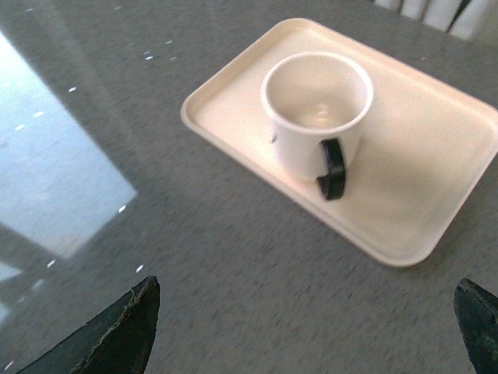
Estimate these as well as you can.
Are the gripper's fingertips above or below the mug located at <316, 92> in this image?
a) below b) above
a
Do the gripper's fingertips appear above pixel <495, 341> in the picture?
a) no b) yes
b
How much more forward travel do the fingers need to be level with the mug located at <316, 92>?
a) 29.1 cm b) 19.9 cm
a
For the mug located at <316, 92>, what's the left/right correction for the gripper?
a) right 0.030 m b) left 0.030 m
a
